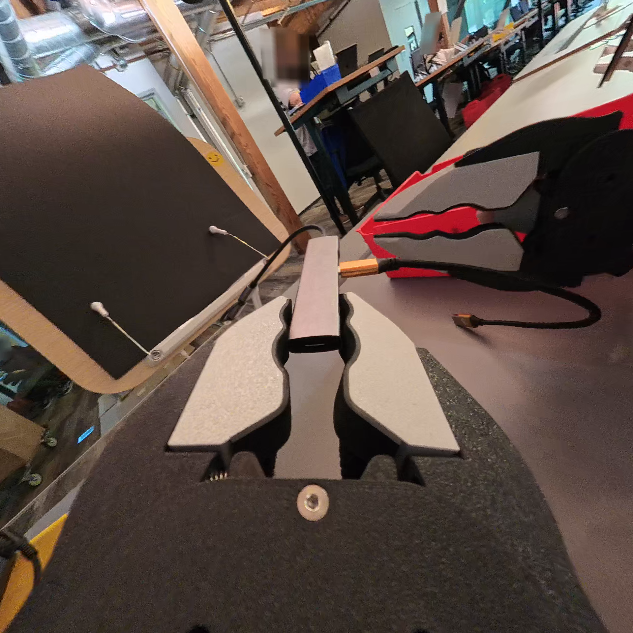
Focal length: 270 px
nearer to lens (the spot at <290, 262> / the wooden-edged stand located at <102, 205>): wooden-edged stand located at <102, 205>
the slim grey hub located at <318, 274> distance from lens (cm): 14.1
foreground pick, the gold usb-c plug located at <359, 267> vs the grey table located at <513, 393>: gold usb-c plug
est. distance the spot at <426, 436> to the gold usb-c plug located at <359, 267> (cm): 9.8
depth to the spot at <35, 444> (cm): 234.8
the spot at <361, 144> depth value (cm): 283.8
